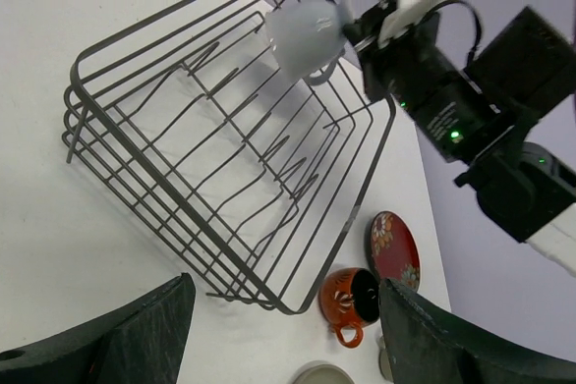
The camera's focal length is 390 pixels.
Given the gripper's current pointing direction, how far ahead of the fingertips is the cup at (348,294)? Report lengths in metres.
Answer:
0.171
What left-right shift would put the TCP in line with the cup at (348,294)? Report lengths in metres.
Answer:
0.063 to the right
